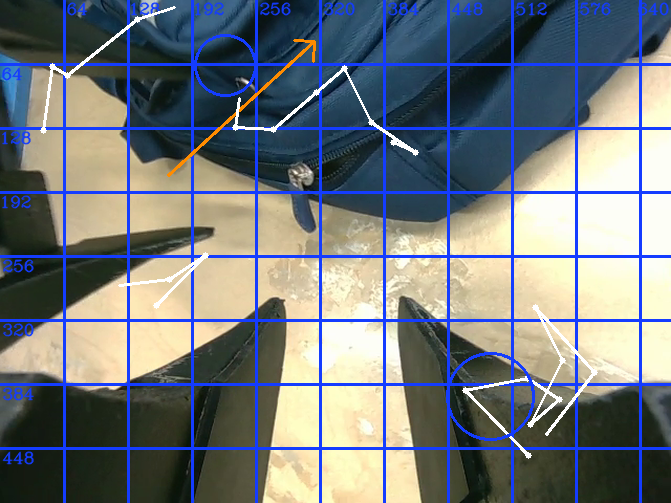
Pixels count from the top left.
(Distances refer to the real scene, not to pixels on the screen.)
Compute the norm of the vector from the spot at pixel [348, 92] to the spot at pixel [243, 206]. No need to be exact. roughly 16 cm
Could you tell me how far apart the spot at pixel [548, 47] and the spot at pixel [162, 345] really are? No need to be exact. roughly 31 cm
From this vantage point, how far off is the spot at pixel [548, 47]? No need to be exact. roughly 13 cm
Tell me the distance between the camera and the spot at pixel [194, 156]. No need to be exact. roughly 31 cm
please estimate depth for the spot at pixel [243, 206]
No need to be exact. roughly 28 cm
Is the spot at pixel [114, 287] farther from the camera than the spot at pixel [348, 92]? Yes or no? yes
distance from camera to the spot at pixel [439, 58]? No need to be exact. roughly 13 cm
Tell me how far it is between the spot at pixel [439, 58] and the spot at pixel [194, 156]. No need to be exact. roughly 22 cm
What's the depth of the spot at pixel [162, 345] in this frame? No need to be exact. roughly 31 cm
